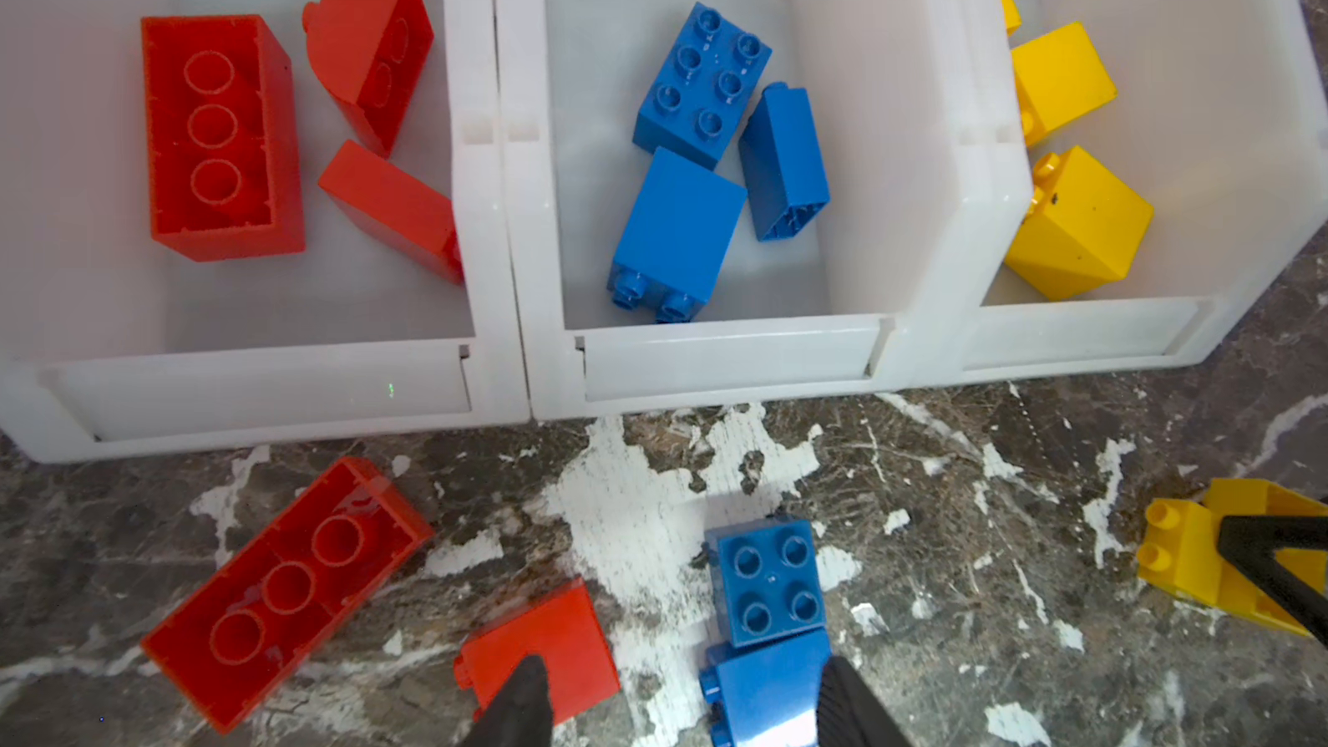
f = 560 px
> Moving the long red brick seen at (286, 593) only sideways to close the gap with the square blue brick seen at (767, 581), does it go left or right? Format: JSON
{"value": "right"}
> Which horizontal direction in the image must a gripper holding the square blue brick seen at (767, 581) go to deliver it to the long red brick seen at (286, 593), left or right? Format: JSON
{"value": "left"}
